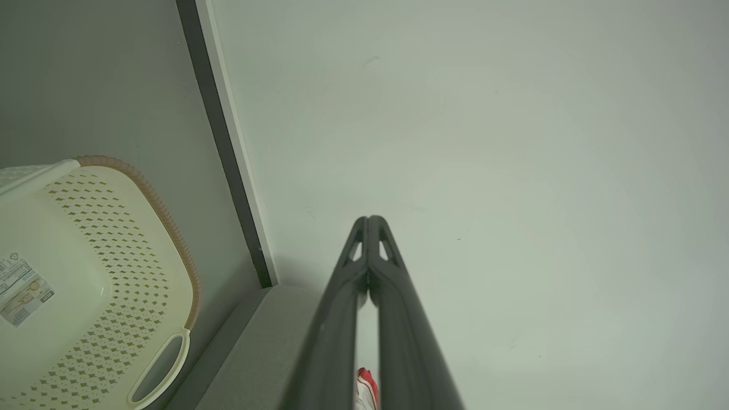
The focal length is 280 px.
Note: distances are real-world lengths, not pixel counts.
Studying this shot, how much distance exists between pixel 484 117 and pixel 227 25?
0.341 m

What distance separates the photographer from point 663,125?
280mm

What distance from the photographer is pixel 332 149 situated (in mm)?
377

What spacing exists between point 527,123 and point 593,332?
327 millimetres

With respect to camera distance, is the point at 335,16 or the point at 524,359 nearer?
the point at 335,16

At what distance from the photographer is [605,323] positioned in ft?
1.257

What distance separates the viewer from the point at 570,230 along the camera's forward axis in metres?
0.328

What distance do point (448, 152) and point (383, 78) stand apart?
4.55 inches

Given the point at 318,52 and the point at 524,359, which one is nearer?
the point at 318,52

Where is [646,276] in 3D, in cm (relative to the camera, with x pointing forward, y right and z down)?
(34.7, 36.9, 7.6)

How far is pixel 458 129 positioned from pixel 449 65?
68 millimetres

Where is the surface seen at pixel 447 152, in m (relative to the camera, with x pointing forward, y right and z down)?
(0.333, 0.099, -0.079)

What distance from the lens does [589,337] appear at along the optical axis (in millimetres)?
396

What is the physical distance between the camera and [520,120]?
296mm

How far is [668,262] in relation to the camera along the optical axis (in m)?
0.343

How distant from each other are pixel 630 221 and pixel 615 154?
0.088 meters

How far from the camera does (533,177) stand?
0.316 meters

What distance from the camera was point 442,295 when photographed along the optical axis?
0.422 meters

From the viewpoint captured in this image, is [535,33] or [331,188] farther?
[331,188]

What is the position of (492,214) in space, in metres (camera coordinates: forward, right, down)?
(0.347, 0.160, -0.005)

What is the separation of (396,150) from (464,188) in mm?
97
